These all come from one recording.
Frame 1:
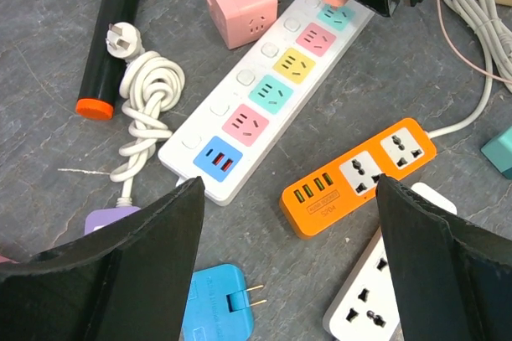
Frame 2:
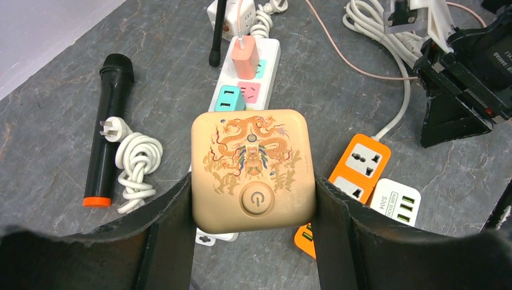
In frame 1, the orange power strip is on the right.
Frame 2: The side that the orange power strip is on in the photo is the right.
